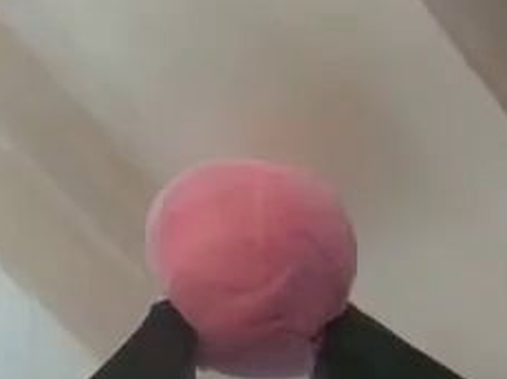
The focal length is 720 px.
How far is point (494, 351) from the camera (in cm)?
13.3
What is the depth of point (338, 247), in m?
0.099
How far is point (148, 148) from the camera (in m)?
0.126
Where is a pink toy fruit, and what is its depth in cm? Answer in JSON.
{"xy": [250, 263], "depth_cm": 9.5}
